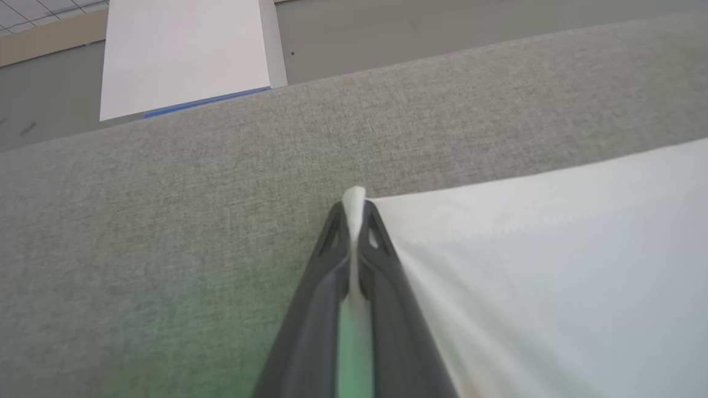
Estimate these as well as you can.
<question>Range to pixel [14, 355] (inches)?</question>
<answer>3.4 in</answer>
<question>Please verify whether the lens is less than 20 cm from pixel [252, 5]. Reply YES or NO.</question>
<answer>NO</answer>
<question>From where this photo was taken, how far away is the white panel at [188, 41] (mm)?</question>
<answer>354 mm</answer>
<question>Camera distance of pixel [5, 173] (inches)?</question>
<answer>4.5 in</answer>
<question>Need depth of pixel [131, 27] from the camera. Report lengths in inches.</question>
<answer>13.9 in</answer>
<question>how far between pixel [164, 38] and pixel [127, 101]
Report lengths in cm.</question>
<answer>9.1 cm</answer>
